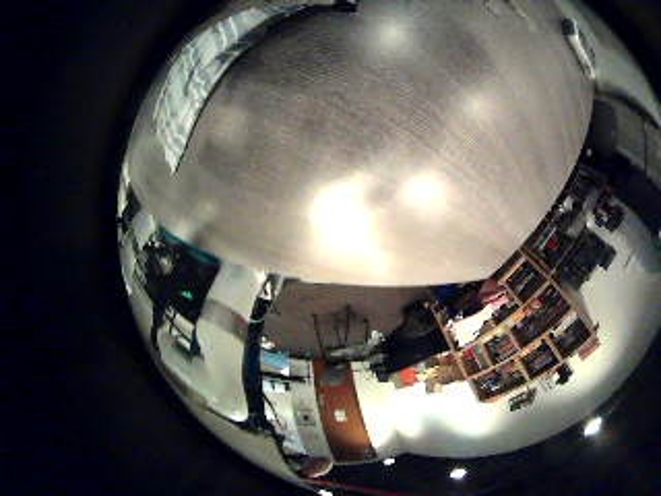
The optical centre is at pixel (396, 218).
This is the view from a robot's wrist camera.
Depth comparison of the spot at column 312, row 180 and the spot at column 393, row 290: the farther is the spot at column 393, row 290.
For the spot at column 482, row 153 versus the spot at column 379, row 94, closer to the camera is the spot at column 379, row 94.
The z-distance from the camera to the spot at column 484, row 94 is 12.7 centimetres.
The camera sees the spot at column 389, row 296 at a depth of 163.3 centimetres.
